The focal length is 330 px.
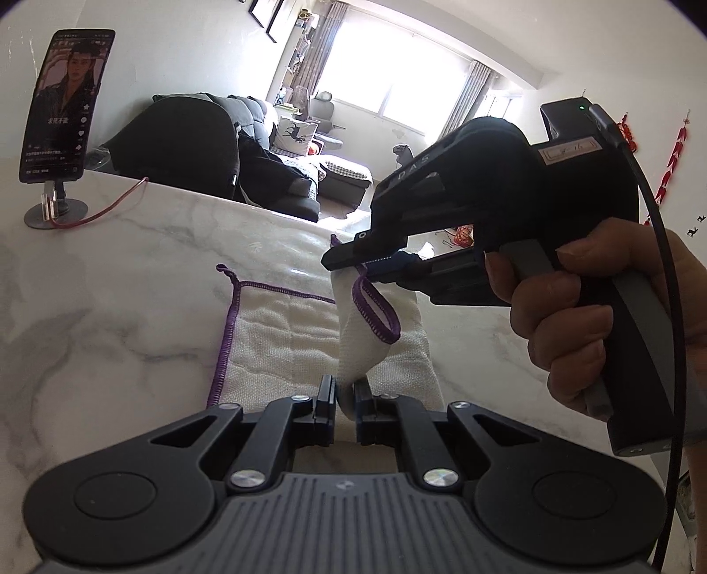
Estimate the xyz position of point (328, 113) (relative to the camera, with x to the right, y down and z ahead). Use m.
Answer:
(-0.215, -2.711, 4.100)

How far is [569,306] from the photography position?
0.103 m

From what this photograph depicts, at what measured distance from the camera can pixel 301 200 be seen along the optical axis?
45.39 inches

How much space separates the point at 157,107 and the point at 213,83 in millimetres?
1042

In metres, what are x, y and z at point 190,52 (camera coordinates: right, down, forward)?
(-0.707, -1.161, 1.052)

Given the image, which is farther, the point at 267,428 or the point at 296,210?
the point at 296,210

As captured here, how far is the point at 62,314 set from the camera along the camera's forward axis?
6.46 inches

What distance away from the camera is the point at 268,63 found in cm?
255.1

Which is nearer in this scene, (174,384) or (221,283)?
(174,384)

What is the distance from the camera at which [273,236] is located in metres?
0.369

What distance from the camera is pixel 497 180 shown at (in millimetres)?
117

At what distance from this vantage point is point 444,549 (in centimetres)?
3.9

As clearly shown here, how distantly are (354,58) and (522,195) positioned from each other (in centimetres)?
497.0

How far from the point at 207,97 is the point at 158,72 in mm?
493

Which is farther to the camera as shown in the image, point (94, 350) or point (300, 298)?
point (300, 298)

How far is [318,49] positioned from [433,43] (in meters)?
1.670

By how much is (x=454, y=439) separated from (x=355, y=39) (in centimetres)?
510.6

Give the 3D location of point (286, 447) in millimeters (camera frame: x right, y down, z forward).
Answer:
(-14, 36, 76)

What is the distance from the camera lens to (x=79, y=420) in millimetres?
120

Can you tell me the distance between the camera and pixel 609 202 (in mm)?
101

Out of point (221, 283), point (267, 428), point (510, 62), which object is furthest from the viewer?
point (510, 62)

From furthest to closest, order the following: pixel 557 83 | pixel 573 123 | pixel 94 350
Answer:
pixel 557 83 > pixel 94 350 > pixel 573 123

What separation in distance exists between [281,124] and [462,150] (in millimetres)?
3244
